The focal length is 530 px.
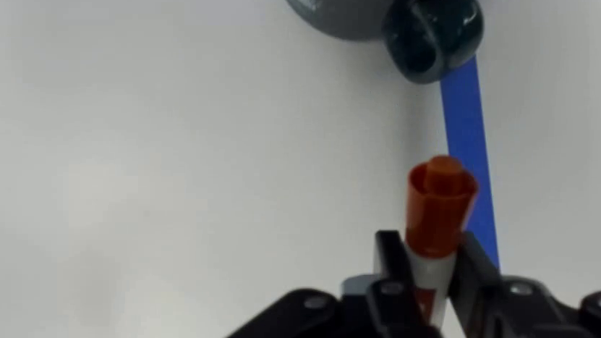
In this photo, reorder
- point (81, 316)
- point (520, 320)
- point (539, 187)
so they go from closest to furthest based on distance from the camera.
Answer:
point (520, 320), point (81, 316), point (539, 187)

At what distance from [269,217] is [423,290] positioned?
6.09 inches

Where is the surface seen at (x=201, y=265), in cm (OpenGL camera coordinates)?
(-5.5, -5.4, -29.8)

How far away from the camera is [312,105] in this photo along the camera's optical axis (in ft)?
1.000

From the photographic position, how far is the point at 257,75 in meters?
0.302

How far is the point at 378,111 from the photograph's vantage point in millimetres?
308

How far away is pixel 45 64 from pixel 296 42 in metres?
0.133

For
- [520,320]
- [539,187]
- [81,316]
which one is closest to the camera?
[520,320]

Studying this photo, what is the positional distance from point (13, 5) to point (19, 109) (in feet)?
0.177

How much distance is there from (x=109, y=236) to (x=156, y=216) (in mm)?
27

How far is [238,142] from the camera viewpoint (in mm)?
301

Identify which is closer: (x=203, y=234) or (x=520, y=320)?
(x=520, y=320)

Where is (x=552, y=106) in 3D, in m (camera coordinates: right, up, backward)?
(0.152, 0.038, -0.317)

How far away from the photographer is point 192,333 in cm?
29.7

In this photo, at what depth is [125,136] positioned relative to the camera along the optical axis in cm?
29.5

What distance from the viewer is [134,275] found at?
295mm

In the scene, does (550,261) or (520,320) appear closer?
(520,320)

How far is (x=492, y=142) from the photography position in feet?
1.029

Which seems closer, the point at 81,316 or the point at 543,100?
the point at 81,316

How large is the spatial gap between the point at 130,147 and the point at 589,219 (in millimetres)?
275

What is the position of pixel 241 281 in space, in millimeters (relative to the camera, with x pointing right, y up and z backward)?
(-33, -64, -300)

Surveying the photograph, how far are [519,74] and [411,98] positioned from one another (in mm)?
68

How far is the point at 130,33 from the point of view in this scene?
0.296 m
